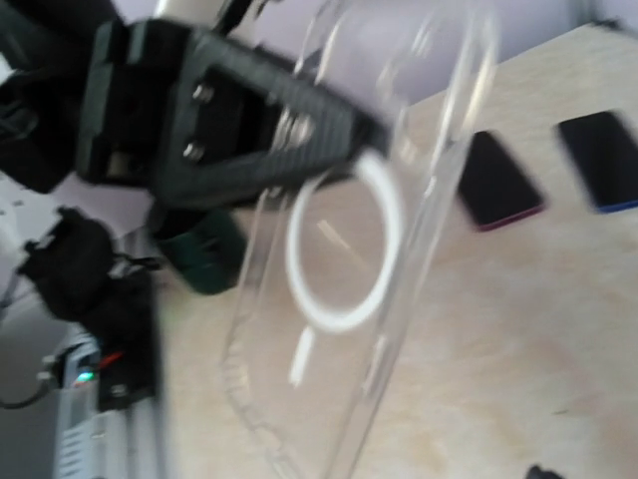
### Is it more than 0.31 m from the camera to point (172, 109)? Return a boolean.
False

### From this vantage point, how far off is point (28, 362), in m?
0.570 m.

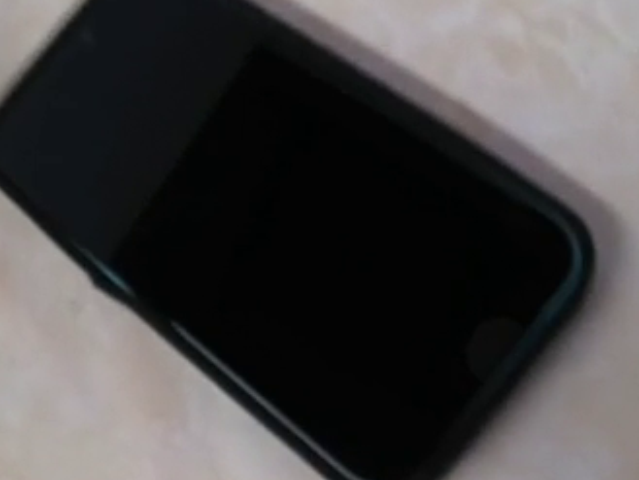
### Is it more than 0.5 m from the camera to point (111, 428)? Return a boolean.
False

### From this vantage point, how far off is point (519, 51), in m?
0.231 m.

